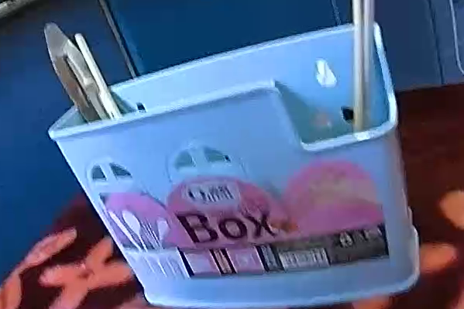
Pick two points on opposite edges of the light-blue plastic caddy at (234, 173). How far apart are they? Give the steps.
Actual size ≈ 15.6 cm
Edge pixels: (209, 57), (264, 307)
Size in the image = √((264 − 209)² + (307 − 57)²) = 256 px
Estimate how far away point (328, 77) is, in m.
0.257
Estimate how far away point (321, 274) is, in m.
0.269
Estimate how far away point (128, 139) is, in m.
0.247
